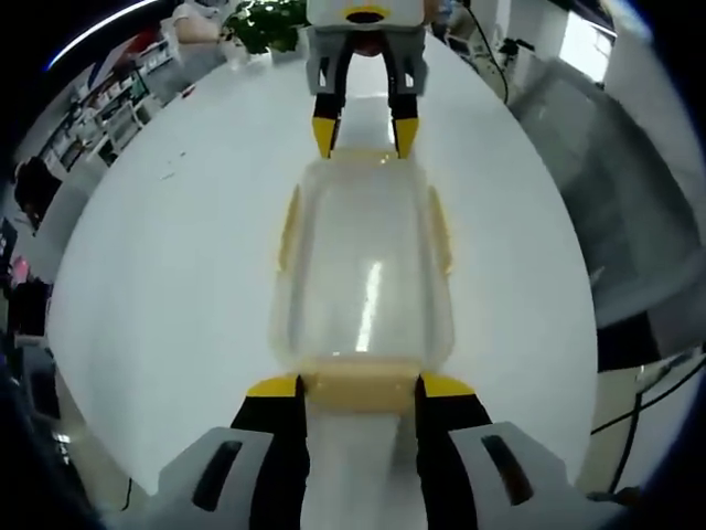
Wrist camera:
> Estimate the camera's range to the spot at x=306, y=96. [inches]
It's about 13.1 inches away.
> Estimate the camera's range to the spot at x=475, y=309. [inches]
It's about 6.4 inches away.
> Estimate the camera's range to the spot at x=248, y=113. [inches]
It's about 12.9 inches away.
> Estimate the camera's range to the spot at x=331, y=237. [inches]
It's about 7.6 inches away.
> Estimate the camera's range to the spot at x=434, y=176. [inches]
It's about 8.8 inches away.
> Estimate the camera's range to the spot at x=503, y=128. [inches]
It's about 10.9 inches away.
